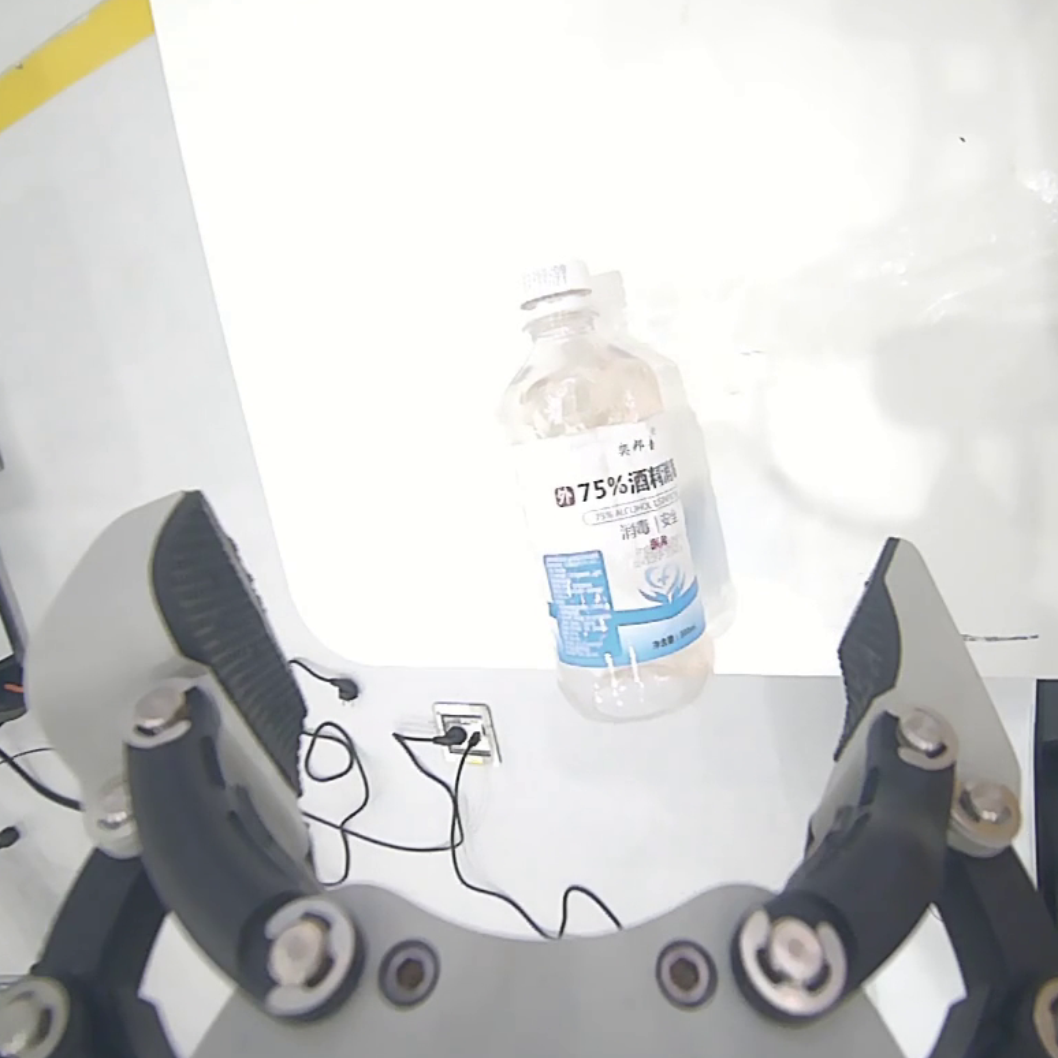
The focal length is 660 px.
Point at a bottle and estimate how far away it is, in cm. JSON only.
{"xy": [584, 414], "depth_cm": 24.2}
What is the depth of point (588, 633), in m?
0.250
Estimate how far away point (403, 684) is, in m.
1.155
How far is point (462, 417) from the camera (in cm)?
31.8
